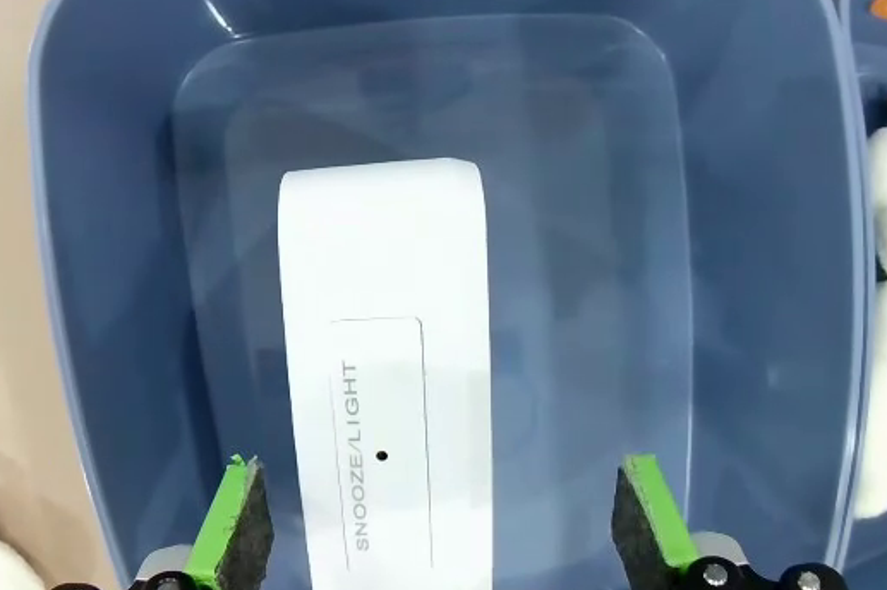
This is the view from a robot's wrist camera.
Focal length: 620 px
Question: If the robot turned its wrist camera as little as possible so that the basket at column 90, row 223 just slipped out of view, would it turn left or right?
Answer: right

Question: If the robot was trying to centre the basket at column 90, row 223, did its aim overshoot to the right?
Answer: yes

